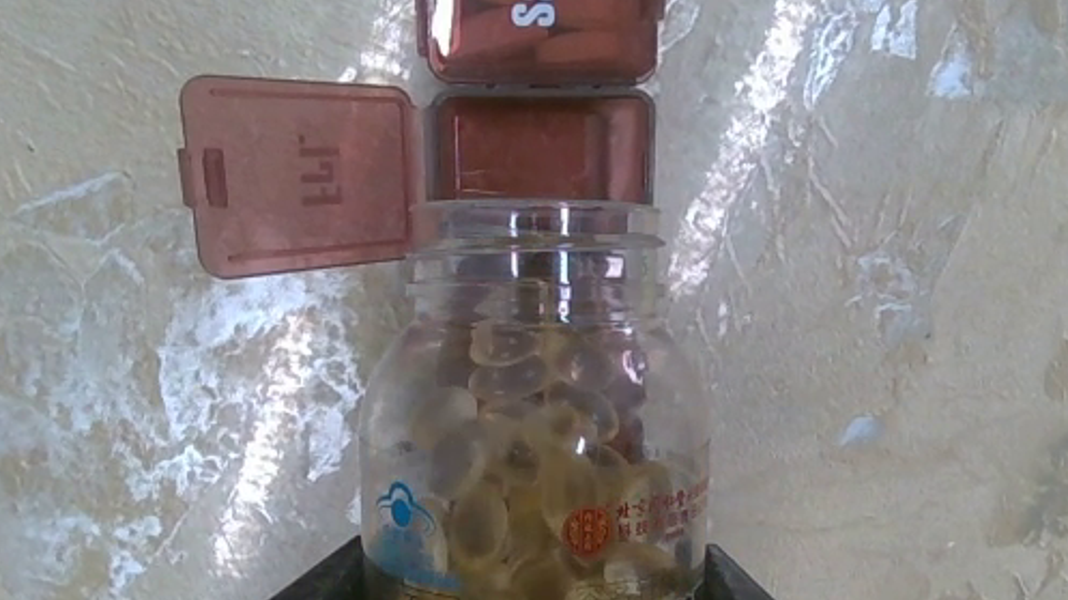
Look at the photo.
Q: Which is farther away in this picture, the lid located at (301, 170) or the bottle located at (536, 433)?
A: the lid
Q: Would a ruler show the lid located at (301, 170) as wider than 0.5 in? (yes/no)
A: yes
